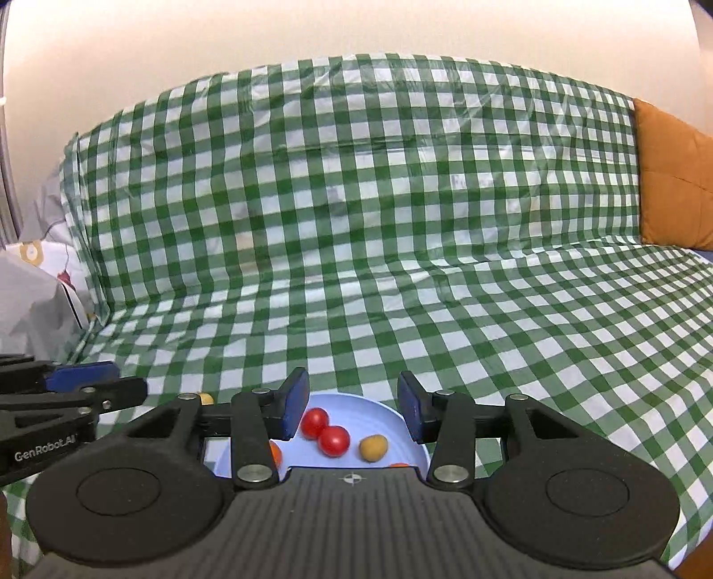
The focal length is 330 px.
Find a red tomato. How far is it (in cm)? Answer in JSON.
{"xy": [333, 443], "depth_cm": 29.7}
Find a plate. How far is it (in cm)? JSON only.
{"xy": [365, 417], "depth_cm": 33.7}
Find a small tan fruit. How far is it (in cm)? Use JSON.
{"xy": [372, 447], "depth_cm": 29.1}
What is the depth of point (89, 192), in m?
0.516
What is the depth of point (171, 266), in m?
0.595
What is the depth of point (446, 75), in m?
0.558
